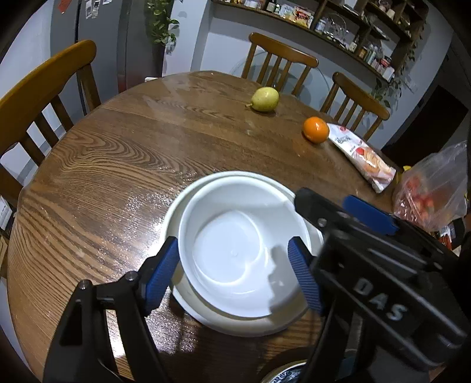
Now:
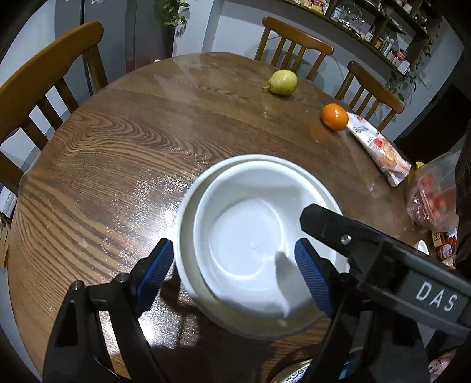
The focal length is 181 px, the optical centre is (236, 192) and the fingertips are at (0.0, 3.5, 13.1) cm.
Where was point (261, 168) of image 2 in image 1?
[239, 183]
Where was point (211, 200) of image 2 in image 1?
[193, 214]
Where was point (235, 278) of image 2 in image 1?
[220, 285]
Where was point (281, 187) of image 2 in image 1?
[259, 200]
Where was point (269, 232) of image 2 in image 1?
[249, 242]
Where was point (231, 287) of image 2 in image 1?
[217, 292]
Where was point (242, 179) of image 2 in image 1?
[222, 193]
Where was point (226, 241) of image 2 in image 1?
[208, 250]
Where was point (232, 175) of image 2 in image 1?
[212, 190]
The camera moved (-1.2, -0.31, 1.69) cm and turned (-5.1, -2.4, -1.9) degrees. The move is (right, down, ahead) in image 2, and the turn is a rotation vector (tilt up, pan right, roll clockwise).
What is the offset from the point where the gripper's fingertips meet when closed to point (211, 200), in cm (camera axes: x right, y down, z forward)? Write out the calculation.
Match in image 1: (193, 214)
Lens distortion: too large to triangulate
Depth by eye ≈ 12.3 cm
Right of the camera = (x − centre x) × depth ÷ focal length = (211 − 236) × 12.3 ÷ 181 = -1.7 cm
Down from the camera = (y − centre y) × depth ÷ focal length = (200 − 192) × 12.3 ÷ 181 = 0.5 cm
Offset = (right, down, depth) − fingertips = (-1.7, 0.5, 12.3) − (0.0, 3.5, 13.1) = (-1.7, -3.0, -0.8) cm
Between the fingers? no
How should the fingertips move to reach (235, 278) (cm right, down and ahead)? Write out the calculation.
Match in image 1: (220, 285)
Lens distortion: too large to triangulate
Depth by eye ≈ 13.6 cm
Right of the camera ≈ -0.1 cm
Down from the camera ≈ 7.0 cm
Offset = (right, down, depth) − fingertips = (-0.1, 7.0, 13.6) − (0.0, 3.5, 13.1) = (-0.1, 3.5, 0.5) cm
Between the fingers? no
